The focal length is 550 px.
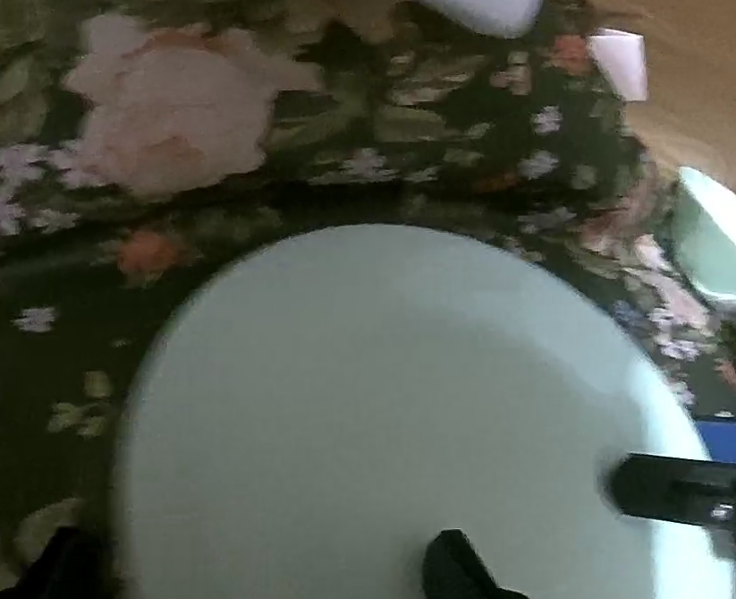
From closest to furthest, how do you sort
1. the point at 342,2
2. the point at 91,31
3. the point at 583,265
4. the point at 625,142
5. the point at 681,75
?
1. the point at 91,31
2. the point at 342,2
3. the point at 625,142
4. the point at 583,265
5. the point at 681,75

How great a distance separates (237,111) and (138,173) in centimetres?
3.0

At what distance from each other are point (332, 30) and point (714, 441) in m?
0.21

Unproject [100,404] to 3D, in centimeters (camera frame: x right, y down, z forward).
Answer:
(-6.5, 2.4, 12.0)

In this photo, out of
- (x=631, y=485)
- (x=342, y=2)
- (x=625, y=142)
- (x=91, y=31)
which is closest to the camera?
(x=91, y=31)

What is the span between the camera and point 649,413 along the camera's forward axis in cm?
18.6

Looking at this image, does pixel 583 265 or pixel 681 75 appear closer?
pixel 583 265

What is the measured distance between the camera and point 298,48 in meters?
0.13

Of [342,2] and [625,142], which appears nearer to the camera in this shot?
[342,2]

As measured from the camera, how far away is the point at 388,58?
0.455 ft

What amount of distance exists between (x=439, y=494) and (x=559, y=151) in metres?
0.13

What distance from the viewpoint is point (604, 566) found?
0.436ft

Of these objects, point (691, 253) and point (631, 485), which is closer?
point (631, 485)

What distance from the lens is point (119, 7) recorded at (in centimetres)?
10.3

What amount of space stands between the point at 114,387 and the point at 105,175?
2.18 inches

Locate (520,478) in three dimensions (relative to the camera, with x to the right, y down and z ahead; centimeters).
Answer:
(4.3, 4.7, 14.0)

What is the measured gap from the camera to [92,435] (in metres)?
0.11

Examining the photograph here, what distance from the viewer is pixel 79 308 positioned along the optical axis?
136 millimetres

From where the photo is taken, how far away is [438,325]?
0.518 ft

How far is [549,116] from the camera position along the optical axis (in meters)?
0.18

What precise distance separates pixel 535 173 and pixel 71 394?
0.17 metres

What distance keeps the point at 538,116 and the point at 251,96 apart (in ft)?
0.32

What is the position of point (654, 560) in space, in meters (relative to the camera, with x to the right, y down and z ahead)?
(0.093, 0.074, 0.140)
